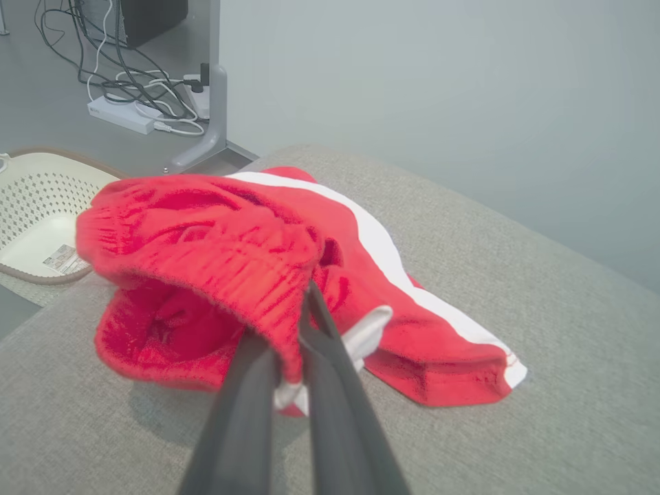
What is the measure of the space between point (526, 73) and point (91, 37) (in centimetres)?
140.0

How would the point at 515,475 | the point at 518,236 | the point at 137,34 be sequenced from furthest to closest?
the point at 137,34
the point at 518,236
the point at 515,475

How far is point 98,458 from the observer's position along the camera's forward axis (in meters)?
0.135

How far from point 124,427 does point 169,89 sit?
3.637 feet

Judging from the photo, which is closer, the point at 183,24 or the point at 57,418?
the point at 57,418

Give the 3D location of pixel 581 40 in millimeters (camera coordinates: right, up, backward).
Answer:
(307, 253, -425)

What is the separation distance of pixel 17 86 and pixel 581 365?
1422mm

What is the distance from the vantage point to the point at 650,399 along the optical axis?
0.715ft

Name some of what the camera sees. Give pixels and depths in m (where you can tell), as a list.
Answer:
- cream perforated laundry basket (14,205): 0.550 m
- power strip (130,113): 0.918 m
- garment (213,240)

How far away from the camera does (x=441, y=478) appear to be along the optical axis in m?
0.159

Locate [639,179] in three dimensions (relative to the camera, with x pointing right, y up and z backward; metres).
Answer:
(0.422, 0.094, -0.487)

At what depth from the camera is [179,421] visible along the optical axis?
5.93 inches

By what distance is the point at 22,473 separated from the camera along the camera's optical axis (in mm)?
126

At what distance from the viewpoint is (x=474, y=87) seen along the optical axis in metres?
0.509

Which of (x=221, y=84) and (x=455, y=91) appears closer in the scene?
(x=455, y=91)

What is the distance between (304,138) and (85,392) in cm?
62.6

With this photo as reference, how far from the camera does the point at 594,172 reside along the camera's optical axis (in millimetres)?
509

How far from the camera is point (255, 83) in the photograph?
671mm
